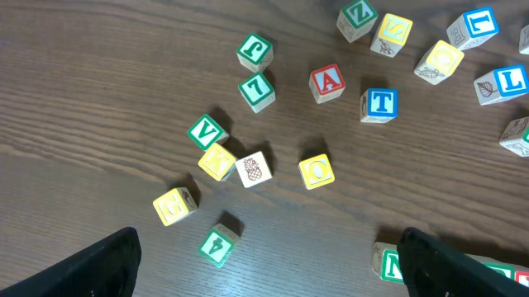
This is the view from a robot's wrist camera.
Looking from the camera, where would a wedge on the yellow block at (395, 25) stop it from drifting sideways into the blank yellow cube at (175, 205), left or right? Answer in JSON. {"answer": "left"}
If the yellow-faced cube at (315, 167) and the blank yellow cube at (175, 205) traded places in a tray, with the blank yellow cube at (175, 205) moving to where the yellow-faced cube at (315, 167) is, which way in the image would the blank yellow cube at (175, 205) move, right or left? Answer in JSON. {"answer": "right"}
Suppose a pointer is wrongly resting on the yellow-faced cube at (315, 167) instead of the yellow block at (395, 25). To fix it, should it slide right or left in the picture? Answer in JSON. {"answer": "right"}
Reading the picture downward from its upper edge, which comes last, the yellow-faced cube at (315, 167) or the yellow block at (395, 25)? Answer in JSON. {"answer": "the yellow-faced cube"}
